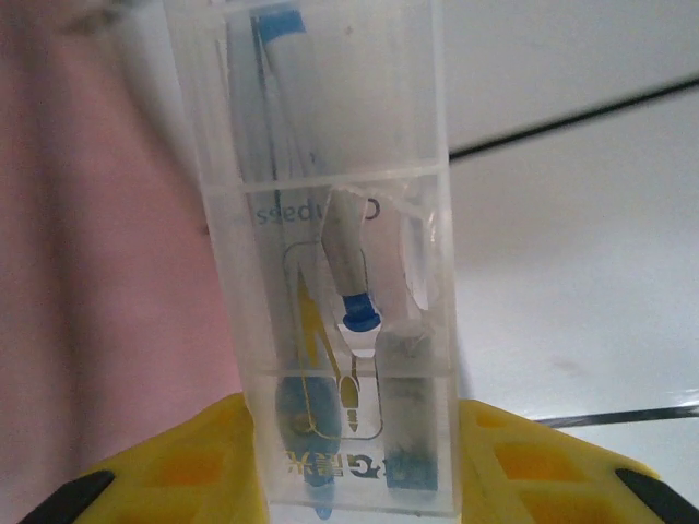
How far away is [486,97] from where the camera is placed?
5.54 inches

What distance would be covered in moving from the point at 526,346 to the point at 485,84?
0.09 m

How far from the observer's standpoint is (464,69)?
0.14 m

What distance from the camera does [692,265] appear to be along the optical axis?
13.1 cm

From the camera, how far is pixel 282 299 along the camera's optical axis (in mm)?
78

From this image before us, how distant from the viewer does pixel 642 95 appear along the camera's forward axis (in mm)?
127

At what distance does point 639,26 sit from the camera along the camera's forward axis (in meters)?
0.12

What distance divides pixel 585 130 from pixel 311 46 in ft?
0.33

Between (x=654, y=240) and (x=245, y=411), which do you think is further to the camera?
(x=654, y=240)

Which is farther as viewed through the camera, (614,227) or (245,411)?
(614,227)

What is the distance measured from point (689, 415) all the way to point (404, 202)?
0.13 m

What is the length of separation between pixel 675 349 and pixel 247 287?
0.449ft

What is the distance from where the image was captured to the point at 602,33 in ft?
0.42

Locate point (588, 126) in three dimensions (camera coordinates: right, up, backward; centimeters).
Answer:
(7.4, 4.4, -13.3)

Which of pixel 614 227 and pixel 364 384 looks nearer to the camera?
pixel 364 384

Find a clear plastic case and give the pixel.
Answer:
(328, 273)

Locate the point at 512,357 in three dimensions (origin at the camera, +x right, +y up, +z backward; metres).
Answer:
(0.058, -0.032, -0.152)

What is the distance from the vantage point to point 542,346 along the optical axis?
0.15 m
